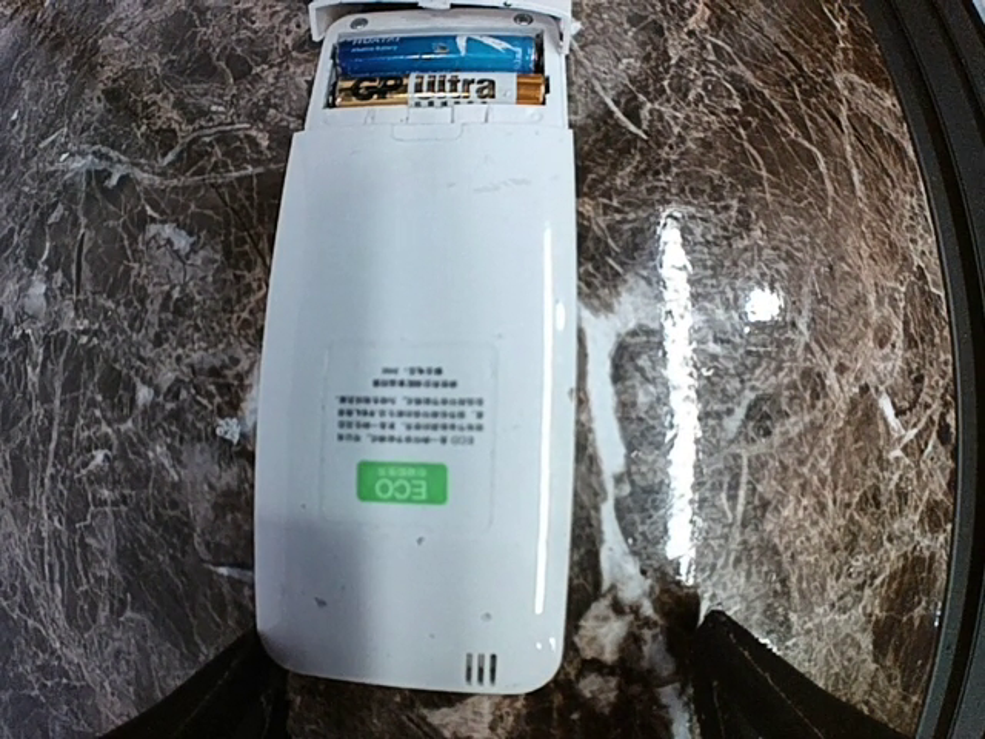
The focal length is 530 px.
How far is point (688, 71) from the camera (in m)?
0.108
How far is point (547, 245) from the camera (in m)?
0.087
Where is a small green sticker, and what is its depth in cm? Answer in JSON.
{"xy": [408, 484], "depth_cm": 8.3}
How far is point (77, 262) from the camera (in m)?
0.109
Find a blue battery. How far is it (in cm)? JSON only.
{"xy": [470, 53], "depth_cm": 9.6}
